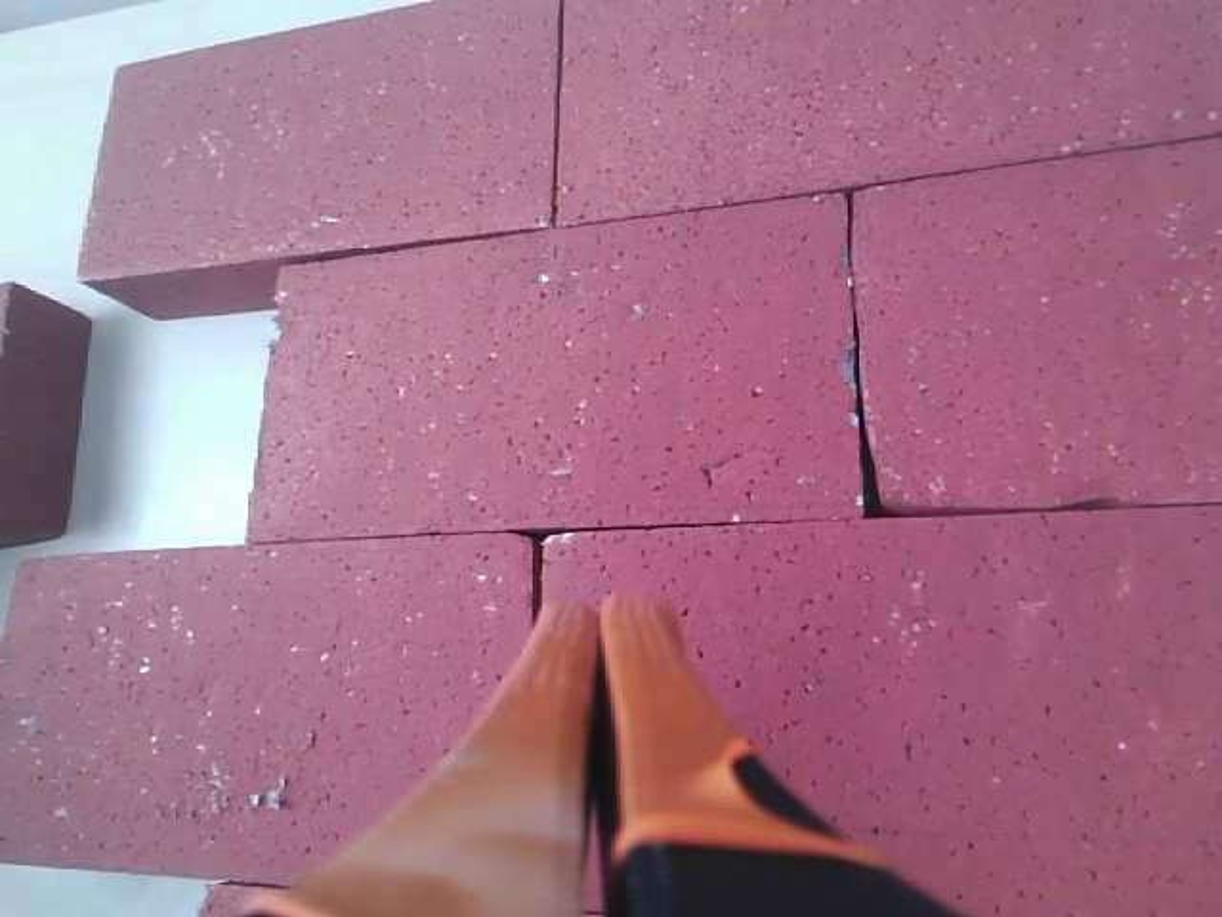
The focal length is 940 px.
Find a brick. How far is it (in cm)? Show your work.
Position in the image: (986, 692)
Endpoints: (883, 520), (883, 849)
Apparent span = 849 - 520 = 329 px
Real span ≈ 9.7 cm
Distance = focal length * real span / apparent span = 940 * 9.7 / 329 = 27.7 cm
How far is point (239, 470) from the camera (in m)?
0.438
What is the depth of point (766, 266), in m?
0.338
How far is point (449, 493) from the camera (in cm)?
35.3
